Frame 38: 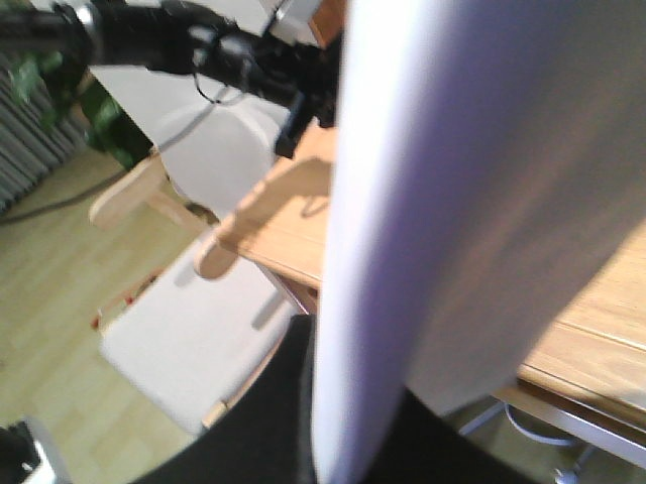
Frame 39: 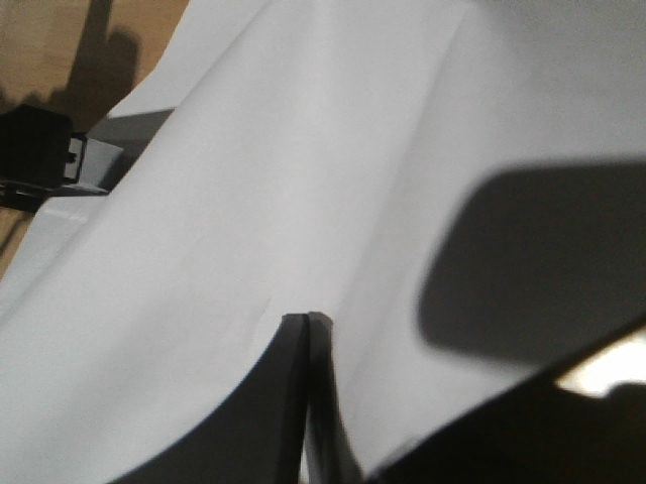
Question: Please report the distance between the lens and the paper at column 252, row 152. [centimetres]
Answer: Close to 16.6 centimeters.

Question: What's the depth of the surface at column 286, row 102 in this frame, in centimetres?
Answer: Estimated at 16.4 centimeters.

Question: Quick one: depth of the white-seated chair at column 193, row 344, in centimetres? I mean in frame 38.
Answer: 110.8 centimeters.

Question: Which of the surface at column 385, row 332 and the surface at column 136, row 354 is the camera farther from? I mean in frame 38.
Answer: The surface at column 136, row 354, it's more distant.

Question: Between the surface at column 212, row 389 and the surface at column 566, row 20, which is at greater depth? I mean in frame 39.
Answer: The surface at column 212, row 389 is further.

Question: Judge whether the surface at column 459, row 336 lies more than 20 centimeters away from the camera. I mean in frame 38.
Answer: no

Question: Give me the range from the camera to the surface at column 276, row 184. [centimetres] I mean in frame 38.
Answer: Roughly 69.2 centimeters from the viewpoint.

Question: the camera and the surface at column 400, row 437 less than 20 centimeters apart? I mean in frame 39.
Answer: yes

